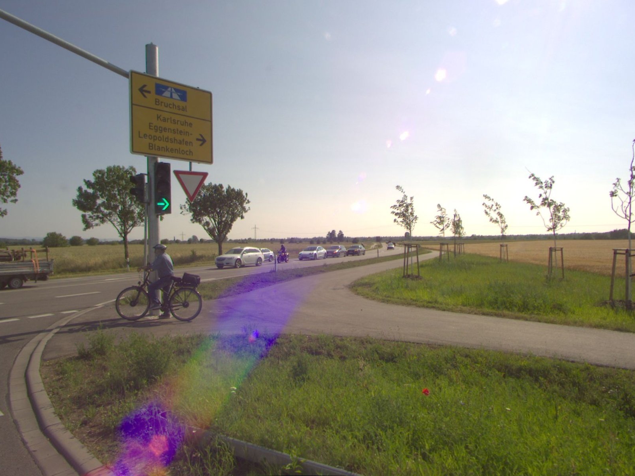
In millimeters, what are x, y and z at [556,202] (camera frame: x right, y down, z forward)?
(12524, -1813, 20969)

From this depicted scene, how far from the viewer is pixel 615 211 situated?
12.7m

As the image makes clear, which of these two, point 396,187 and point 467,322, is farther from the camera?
point 396,187

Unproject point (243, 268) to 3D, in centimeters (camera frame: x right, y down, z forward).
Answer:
(-541, 211, 2801)

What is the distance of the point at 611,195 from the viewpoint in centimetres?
1237

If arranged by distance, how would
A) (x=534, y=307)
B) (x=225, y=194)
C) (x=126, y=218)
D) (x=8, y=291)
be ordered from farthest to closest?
(x=225, y=194) > (x=126, y=218) > (x=8, y=291) > (x=534, y=307)

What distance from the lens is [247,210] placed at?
5250cm

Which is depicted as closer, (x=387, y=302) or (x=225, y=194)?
(x=387, y=302)

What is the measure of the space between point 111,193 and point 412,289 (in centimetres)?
3081

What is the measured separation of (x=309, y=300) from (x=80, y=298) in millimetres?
7183

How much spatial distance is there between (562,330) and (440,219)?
82.7ft

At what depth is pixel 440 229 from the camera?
3335 cm

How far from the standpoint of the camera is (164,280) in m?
8.52

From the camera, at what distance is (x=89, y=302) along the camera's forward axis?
1096 cm

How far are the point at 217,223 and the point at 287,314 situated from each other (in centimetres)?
3880

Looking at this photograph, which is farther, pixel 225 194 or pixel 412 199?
pixel 225 194

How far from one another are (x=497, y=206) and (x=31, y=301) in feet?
117

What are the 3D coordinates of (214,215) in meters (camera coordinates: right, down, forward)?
(-13.13, -2.73, 49.38)

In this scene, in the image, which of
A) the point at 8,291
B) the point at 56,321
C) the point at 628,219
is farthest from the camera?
the point at 8,291

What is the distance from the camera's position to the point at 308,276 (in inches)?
856

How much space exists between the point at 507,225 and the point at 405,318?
31.4 m

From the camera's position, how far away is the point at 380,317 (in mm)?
9684

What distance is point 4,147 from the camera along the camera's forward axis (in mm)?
27266
